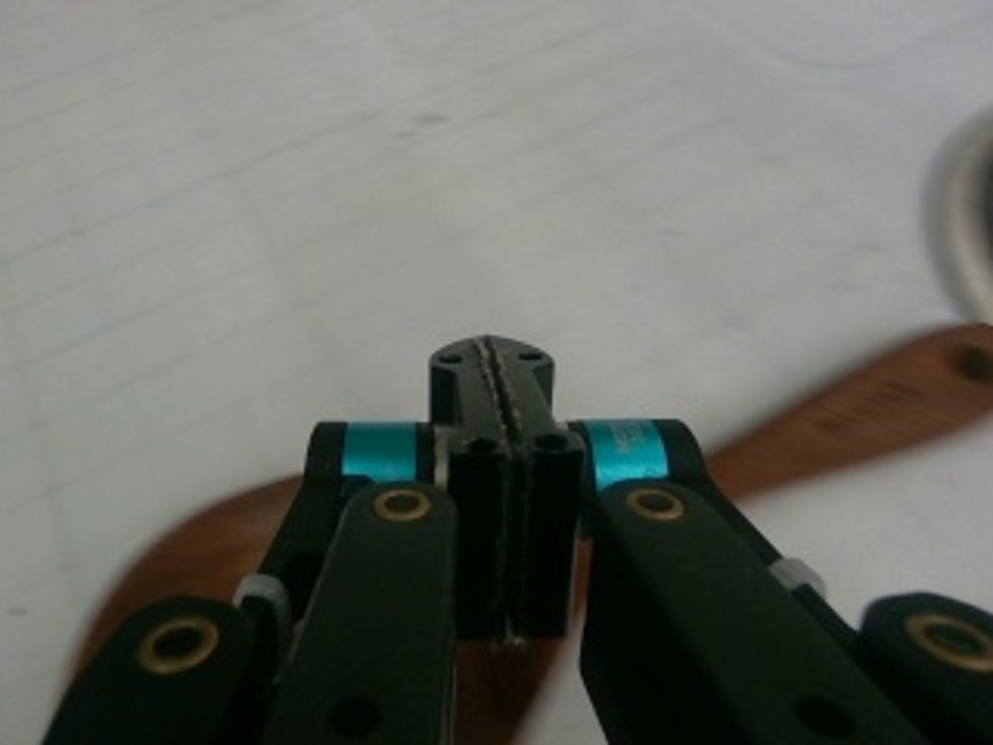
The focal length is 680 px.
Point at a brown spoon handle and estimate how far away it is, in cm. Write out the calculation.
Position in the image: (935, 383)
Endpoints: (851, 374), (884, 454)
Span in pixels = √((884 - 851)² + (454 - 374)²) = 87 px
True span ≈ 1.9 cm
Distance from the camera = focal length · true span / span in pixels = 680 · 1.9 / 87 = 14.9 cm
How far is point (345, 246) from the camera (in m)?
0.189
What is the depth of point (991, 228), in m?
0.176
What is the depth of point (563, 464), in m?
0.069
